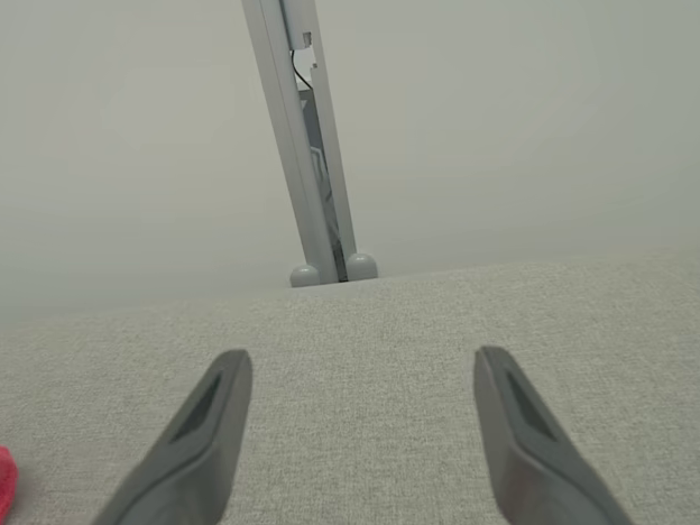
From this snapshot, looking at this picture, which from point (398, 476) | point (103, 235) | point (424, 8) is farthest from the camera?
point (103, 235)

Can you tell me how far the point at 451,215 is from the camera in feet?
2.260

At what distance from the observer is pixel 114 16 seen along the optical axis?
0.594m

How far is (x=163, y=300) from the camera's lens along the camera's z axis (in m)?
0.751

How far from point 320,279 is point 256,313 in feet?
1.152

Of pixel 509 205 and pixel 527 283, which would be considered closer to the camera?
pixel 527 283

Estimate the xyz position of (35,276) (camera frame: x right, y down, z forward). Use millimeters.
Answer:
(-422, 20, 741)

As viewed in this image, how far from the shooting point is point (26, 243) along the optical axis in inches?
28.30

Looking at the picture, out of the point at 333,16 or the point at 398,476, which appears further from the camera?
the point at 333,16

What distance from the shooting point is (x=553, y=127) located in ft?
2.066

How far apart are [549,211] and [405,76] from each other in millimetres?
236

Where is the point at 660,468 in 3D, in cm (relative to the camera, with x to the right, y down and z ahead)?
(12.3, 8.1, 20.9)

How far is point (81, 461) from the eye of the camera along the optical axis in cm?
26.1

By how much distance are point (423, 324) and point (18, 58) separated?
1.827 feet

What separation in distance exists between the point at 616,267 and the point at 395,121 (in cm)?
33.9

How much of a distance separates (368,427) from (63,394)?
18.9 centimetres

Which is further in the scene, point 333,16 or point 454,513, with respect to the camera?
point 333,16

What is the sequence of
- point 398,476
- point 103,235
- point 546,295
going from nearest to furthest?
1. point 398,476
2. point 546,295
3. point 103,235

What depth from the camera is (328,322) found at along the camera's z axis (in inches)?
13.84

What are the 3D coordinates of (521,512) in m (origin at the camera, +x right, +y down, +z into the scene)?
(0.024, 0.036, 0.075)

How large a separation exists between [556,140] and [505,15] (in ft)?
0.481

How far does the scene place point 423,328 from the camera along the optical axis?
327 millimetres

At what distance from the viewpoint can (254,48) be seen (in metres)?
0.606
